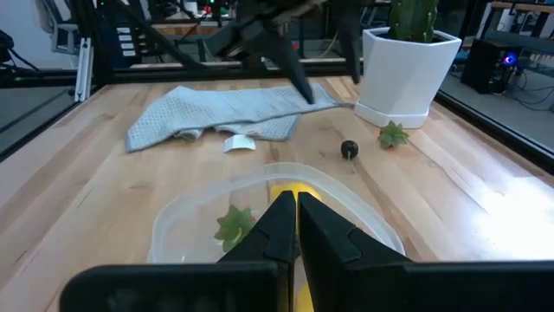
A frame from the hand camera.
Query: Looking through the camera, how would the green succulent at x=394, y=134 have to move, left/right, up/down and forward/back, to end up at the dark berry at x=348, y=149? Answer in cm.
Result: Left: 7.1 centimetres, then down: 2.1 centimetres, then back: 1.7 centimetres.
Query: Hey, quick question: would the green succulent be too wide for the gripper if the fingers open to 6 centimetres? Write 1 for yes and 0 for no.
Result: 0
